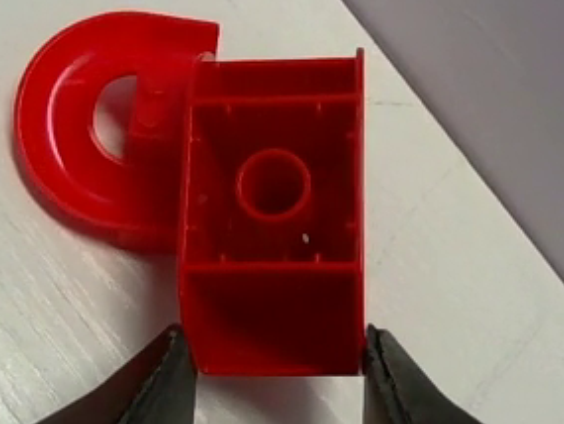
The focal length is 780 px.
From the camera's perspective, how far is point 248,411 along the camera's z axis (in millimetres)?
160

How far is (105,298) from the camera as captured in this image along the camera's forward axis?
0.518 ft

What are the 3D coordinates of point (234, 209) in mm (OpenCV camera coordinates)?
(-9, 0, 143)

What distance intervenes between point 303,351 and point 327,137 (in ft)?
0.128

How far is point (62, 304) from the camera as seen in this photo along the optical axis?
0.154 metres

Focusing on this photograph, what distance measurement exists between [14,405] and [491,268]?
12.6 cm

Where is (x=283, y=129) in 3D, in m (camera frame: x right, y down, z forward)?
(0.000, -0.015, 0.142)

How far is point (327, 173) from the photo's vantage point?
0.142 meters

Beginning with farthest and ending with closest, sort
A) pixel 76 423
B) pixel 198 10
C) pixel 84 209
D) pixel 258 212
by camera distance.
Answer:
pixel 198 10, pixel 84 209, pixel 258 212, pixel 76 423

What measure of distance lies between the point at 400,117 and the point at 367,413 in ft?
0.344

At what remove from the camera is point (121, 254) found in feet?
0.536

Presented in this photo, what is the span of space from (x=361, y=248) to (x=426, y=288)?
0.070 metres

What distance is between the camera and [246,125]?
0.142 meters

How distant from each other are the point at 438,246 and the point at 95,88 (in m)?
0.094

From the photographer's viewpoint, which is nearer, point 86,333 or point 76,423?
point 76,423

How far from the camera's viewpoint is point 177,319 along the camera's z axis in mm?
162

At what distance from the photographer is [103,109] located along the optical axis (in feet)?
0.560

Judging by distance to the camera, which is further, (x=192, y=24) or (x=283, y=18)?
(x=283, y=18)

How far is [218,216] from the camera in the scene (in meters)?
0.143

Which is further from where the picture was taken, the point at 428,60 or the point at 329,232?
the point at 428,60

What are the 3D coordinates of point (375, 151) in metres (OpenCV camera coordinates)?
(0.025, -0.016, 0.206)

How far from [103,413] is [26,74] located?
89 mm

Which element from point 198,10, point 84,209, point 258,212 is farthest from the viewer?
point 198,10
